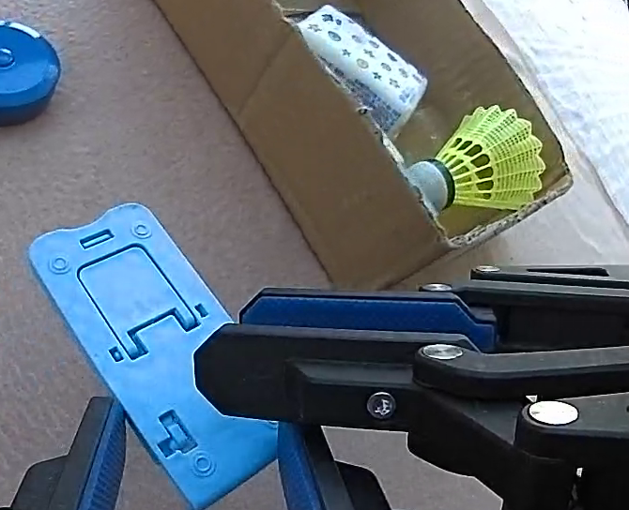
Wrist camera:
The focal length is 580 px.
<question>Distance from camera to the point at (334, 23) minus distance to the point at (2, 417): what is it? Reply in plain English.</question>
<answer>The range offset of the point at (334, 23) beyond the point at (2, 417) is 145 millimeters.</answer>
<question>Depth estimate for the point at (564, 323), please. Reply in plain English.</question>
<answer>Seen from the camera, the point at (564, 323) lies at a depth of 136 millimeters.</answer>
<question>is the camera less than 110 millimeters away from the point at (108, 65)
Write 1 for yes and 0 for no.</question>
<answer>0</answer>
